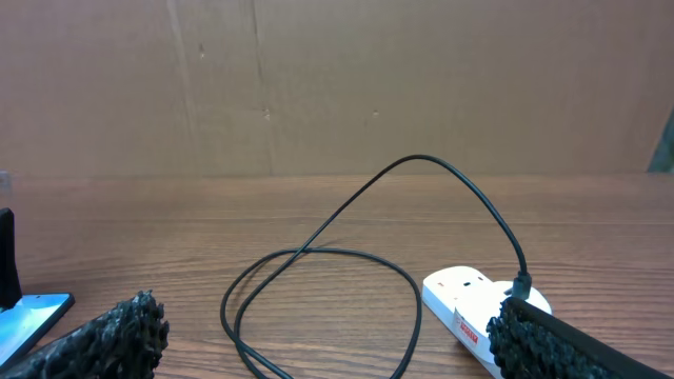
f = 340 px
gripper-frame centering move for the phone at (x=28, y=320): Left by 30.0 centimeters / down by 18.5 centimeters.
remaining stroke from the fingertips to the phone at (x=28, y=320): 17.4 centimeters.
